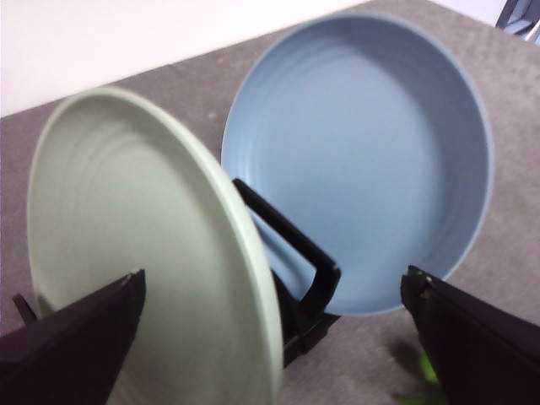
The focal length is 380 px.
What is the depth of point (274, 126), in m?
0.317
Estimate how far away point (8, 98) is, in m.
0.440
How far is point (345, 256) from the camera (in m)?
0.278
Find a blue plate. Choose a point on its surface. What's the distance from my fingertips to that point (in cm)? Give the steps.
Where the fingertips would meet: at (276, 280), depth ≈ 13.3 cm
Blue plate: at (357, 128), depth ≈ 27.5 cm
Forward = object depth − fingertip depth = 27.5 − 13.3 = 14.2 cm
Right of the fingertips ≈ 5.8 cm
Down from the fingertips ≈ -8.0 cm
Total distance = √(forward² + right² + down²) = √(14.2² + 5.8² + (-8.0)²) = 17.3 cm
